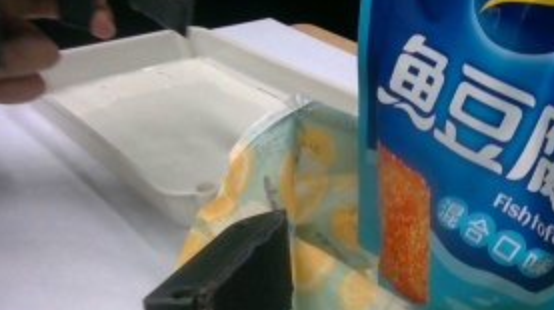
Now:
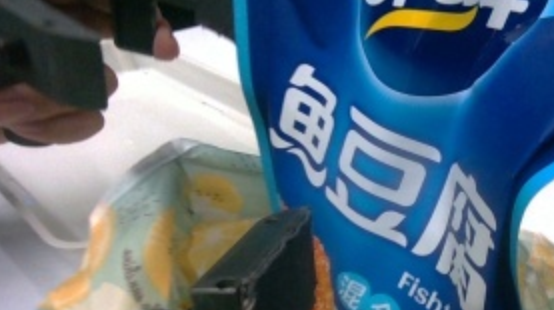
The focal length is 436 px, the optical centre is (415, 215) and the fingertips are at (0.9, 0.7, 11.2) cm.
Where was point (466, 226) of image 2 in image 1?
out of view
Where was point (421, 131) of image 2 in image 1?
[522, 81]
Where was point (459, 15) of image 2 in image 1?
out of view
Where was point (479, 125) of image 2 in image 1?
out of view
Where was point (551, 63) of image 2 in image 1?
out of view
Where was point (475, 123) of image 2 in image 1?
out of view
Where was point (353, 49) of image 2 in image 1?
[467, 20]
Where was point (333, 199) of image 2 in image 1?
[440, 138]
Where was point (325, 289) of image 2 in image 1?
[421, 217]
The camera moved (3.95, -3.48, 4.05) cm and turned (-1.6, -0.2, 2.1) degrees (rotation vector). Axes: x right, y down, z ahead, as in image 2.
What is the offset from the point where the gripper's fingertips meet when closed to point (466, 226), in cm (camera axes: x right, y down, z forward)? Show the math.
Match in image 1: out of view, so can't triangulate
Depth ≈ 11.9 cm
Right of the camera = (x - centre x) · depth / focal length = (466 - 415) · 11.9 / 436 = 1.4 cm
Down from the camera = (y - centre y) · depth / focal length = (226 - 215) · 11.9 / 436 = 0.3 cm
From the fingertips = (right, down, depth) - fingertips = (1.4, 0.3, 11.9) - (0.9, 0.7, 11.2) = (0.5, -0.4, 0.7) cm
If I closed now, would that point be between the fingertips? maybe
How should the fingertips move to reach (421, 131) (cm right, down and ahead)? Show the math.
Match in image 1: (522, 81)
Lens distortion: small
Corrected for the turn = (522, 81) rotated by (1.6, 0.2, -2.1) degrees = (519, 64)
Shift in x = 519 - 421 = 98 px
Pixels from centre = 519 - 415 = 104 px
Depth = (focal length · move right - pixels from centre · move ahead) / shift = (436 · 3.95 - 104 · 4.05) / 98 = (1722.2 - 421.2) / 98 = 1301 / 98 = 13.3 cm
Right of the camera = (x - centre x) · depth / focal length = (421 - 415) · 13.3 / 436 = 0.2 cm
Down from the camera = (y - centre y) · depth / focal length = (131 - 215) · 13.3 / 436 = -2.6 cm
From the fingertips = (right, down, depth) - fingertips = (0.2, -2.6, 13.3) - (0.9, 0.7, 11.2) = (-0.7, -3.3, 2.1) cm
If I closed now, would that point be between the fingertips? no
